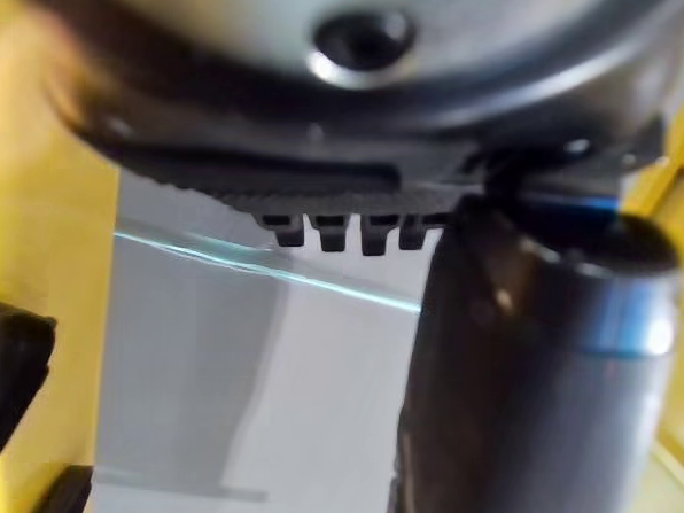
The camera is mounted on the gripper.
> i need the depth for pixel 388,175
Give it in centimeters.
about 6.0 cm
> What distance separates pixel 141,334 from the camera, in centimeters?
about 17.9 cm
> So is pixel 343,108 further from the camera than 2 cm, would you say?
yes
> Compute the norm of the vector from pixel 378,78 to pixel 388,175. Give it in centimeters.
about 1.5 cm
